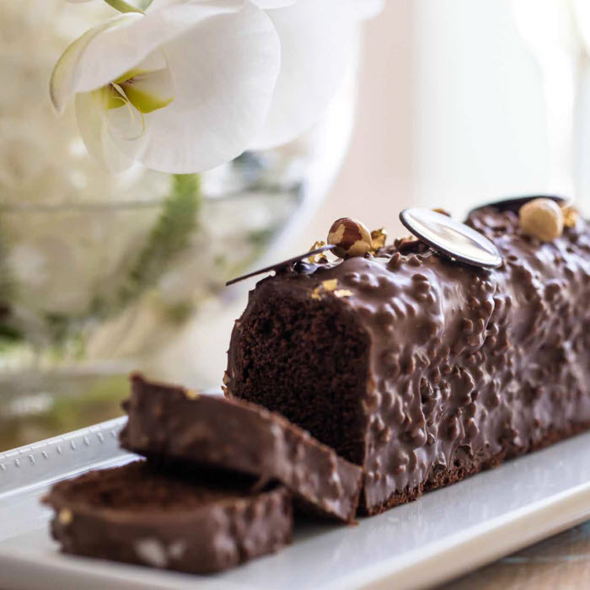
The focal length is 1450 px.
I'm curious how wide the whole hazelnut located at (350, 238) is.
Just about 15 millimeters.
The round chocolate disc decoration located at (521, 201) or the chocolate shard garnish located at (281, 264), farther from camera?
That's the round chocolate disc decoration.
What length does the round chocolate disc decoration located at (521, 201) have?
Maybe 39 millimeters.
